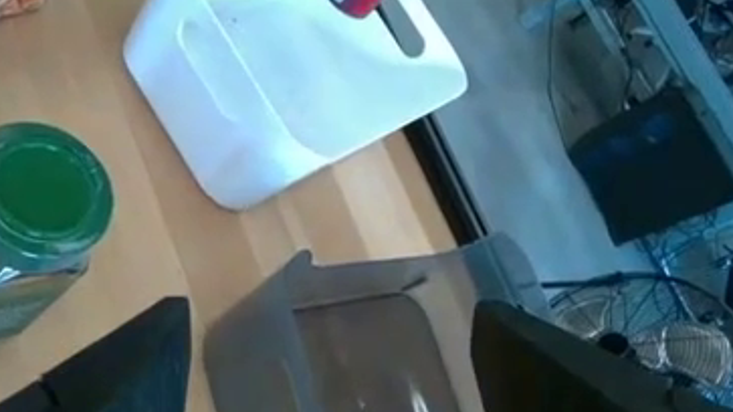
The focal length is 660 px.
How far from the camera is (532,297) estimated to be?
0.407m

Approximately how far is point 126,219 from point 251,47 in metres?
0.169

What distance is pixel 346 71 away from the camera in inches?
19.60

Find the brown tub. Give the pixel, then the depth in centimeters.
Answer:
[372,406], 38.1 centimeters

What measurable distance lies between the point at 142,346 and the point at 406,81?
0.413 metres

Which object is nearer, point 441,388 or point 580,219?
point 441,388

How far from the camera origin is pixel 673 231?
9.527 feet

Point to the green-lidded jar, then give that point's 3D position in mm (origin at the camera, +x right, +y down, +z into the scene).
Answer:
[3, 235], at (-100, 8, 169)

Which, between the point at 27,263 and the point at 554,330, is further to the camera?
the point at 27,263

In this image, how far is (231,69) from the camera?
312 millimetres

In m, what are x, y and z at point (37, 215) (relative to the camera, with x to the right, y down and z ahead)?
(-0.094, 0.003, 0.177)

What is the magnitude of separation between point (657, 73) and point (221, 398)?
316.8 centimetres

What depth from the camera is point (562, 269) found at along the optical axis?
2.427 meters

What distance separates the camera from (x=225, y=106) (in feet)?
1.062

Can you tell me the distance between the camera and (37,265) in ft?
0.587

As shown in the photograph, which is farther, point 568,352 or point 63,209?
point 63,209

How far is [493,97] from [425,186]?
2.207 metres

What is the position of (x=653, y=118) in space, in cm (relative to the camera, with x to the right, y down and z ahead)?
(110.2, -34.1, 272.8)

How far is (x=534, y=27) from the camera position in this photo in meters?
3.270
